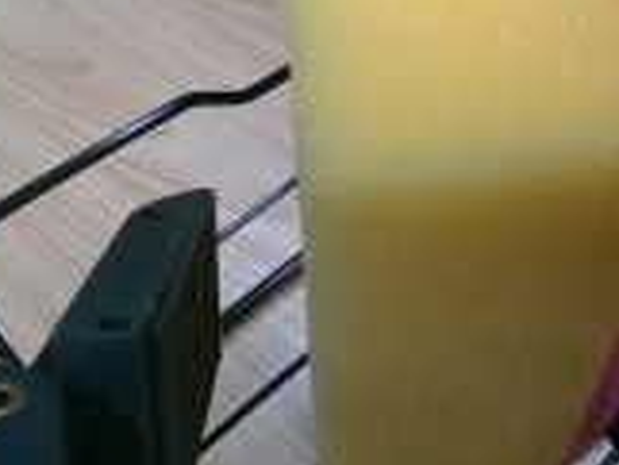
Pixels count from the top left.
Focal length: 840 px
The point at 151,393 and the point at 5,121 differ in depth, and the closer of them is the point at 151,393.
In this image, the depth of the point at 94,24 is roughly 28 cm.
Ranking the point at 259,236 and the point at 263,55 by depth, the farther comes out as the point at 263,55.
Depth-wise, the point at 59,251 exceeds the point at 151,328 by 15 cm.
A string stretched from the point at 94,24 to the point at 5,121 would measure 5 cm.
